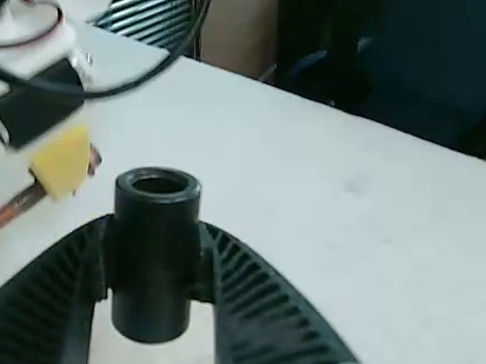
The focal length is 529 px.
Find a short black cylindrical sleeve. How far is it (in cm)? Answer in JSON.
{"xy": [156, 271], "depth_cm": 12.5}
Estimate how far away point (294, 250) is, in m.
0.319
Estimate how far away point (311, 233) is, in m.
0.332
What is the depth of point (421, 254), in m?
0.322
